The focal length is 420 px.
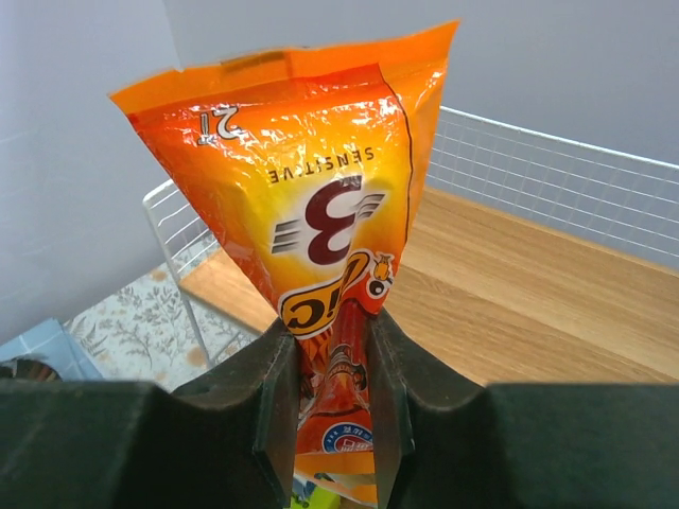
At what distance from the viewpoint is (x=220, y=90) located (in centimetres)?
8.3

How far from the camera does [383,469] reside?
0.092 metres

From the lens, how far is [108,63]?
644mm

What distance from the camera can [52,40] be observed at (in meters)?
0.579

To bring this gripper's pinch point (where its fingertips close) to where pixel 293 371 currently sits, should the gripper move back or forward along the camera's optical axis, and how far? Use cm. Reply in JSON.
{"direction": "back", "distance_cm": 4.4}

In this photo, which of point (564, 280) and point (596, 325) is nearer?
point (596, 325)

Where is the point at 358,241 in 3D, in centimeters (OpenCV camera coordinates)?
(0.4, -0.4, 10.1)

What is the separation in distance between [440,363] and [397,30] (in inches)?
18.36

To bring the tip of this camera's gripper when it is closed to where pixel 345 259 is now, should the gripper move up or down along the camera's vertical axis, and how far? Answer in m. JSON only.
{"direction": "up", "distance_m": 0.019}

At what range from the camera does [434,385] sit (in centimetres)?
7.7

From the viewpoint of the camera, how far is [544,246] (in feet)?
1.007

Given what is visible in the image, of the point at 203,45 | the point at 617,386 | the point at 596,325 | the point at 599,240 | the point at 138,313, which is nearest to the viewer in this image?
the point at 617,386

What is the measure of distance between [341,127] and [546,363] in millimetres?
205

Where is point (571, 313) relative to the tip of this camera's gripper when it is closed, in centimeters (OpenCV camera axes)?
(14.6, 1.5, 11.0)

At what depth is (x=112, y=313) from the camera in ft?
2.557

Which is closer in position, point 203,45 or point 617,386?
point 617,386

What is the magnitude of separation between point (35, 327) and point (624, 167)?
88.8 centimetres

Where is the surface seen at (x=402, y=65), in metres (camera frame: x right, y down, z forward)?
(0.014, -0.042, 0.089)

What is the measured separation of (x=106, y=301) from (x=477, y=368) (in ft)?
2.548

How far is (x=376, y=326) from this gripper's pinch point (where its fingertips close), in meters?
0.034

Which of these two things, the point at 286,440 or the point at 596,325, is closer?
the point at 286,440

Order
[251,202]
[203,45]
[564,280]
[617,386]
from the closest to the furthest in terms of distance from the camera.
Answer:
1. [617,386]
2. [251,202]
3. [564,280]
4. [203,45]

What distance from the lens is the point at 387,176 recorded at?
9.4 centimetres

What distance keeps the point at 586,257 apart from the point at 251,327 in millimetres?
241

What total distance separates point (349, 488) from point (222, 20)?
0.653 meters

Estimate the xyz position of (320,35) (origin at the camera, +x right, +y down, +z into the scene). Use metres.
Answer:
(-0.024, -0.283, 0.524)

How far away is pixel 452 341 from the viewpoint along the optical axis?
24.4cm
